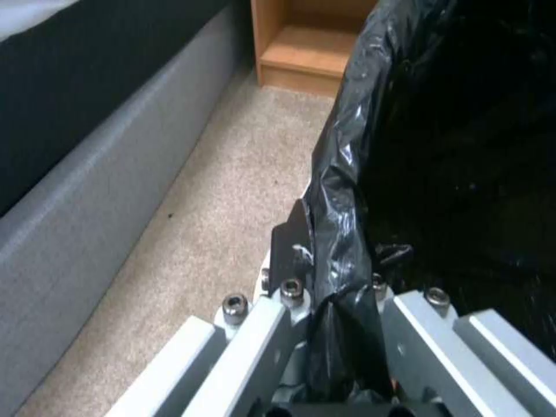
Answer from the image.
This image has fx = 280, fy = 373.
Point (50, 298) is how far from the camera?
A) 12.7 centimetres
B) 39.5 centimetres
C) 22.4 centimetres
B

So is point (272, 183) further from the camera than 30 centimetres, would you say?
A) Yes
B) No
A

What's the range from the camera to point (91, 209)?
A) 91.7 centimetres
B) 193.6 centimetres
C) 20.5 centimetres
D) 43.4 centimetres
D

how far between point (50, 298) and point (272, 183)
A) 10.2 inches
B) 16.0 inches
B

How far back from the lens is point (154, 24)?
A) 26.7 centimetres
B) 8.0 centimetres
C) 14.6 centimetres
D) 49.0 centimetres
D

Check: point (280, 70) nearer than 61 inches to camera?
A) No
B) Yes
B

